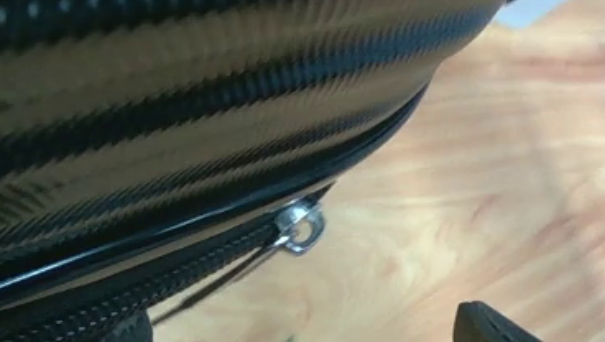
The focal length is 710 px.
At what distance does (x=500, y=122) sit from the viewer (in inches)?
14.68

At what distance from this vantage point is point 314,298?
0.26 m

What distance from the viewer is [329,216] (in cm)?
28.3

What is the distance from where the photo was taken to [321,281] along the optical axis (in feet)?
0.88

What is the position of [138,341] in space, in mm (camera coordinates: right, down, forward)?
(-30, 31, 127)

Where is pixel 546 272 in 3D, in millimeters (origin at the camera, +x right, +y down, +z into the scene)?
(121, 50, 347)

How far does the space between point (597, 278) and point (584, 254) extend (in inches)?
0.58

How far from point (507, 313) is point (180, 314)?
0.531ft

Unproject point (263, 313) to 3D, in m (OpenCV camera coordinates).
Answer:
(-0.014, 0.050, 0.248)

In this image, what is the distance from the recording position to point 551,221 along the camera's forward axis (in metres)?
0.37

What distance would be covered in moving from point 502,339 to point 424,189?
20.5 cm

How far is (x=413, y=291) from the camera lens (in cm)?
29.2

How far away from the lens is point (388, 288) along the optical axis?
0.28 metres

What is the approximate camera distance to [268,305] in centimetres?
25.1

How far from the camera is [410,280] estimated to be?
0.29 meters

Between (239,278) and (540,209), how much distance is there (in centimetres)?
18.6
